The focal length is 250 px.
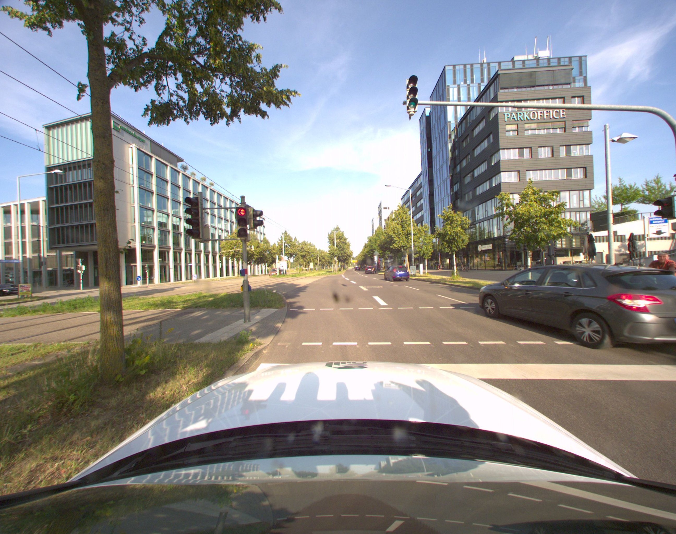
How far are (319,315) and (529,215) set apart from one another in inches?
453

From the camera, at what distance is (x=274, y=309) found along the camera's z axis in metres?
8.92

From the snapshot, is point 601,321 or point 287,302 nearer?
point 601,321

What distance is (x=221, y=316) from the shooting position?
7.91 metres

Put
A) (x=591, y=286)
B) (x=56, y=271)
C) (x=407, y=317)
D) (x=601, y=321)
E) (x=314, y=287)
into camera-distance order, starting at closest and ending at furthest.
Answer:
(x=601, y=321) < (x=591, y=286) < (x=407, y=317) < (x=314, y=287) < (x=56, y=271)

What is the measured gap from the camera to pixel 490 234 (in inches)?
1618

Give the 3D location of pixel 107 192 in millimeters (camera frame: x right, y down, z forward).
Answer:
(-2876, -878, 3095)

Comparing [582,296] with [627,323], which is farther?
[582,296]

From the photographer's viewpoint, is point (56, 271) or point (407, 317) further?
point (56, 271)

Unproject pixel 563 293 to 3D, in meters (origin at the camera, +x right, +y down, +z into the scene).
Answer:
(4.37, 0.55, 5.01)

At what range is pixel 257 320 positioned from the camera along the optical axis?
7239mm

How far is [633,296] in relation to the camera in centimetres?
390

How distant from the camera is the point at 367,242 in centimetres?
7889

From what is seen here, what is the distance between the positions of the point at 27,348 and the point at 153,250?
53400 millimetres

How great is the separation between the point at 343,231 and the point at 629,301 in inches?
2238

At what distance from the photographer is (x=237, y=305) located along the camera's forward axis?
31.2ft

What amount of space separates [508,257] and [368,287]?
37703 mm

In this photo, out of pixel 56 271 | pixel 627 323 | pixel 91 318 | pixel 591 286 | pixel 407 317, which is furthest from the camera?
pixel 56 271

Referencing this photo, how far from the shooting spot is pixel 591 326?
4.44 m

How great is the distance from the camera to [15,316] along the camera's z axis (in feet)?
31.6

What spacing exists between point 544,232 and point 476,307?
20.2 feet

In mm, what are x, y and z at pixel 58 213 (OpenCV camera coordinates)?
(-50687, -9088, 45153)

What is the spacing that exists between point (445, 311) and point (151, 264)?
58.7 meters
